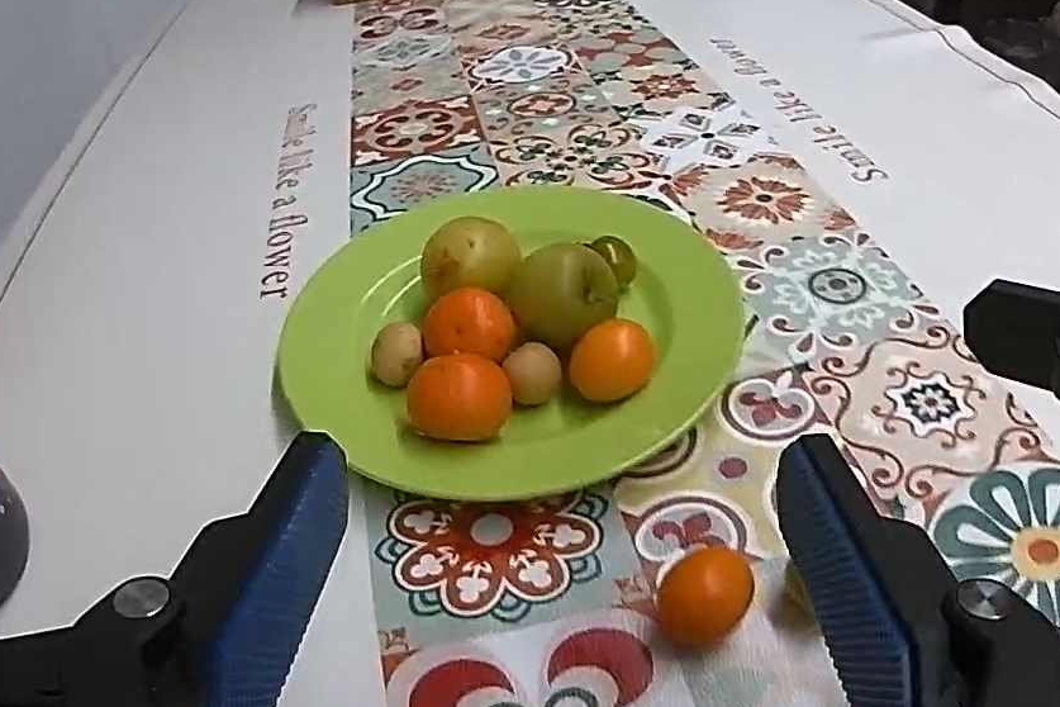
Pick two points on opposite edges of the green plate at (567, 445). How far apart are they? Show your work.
Real span ≈ 21.5 cm
Edge pixels: (280, 380), (743, 306)
Span in pixels = √((743 − 280)² + (380 − 306)²) = 469 px
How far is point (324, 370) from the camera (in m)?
0.345
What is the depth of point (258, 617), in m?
0.082
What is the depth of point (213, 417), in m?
0.346
